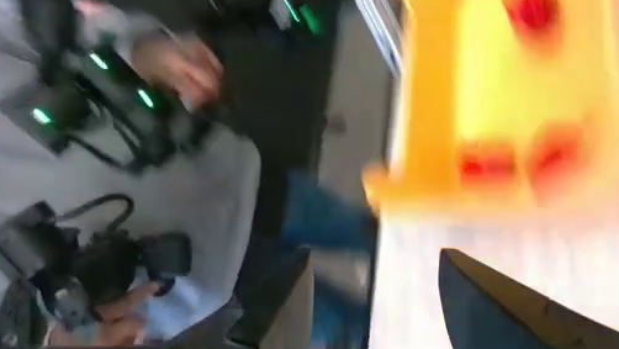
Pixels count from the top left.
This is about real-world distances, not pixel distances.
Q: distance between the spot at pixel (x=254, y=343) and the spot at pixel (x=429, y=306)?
Roughly 26.1 cm.
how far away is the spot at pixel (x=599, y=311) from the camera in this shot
Roughly 19.0 cm.
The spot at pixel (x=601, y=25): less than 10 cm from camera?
No.
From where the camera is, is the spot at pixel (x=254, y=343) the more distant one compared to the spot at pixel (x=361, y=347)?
No.
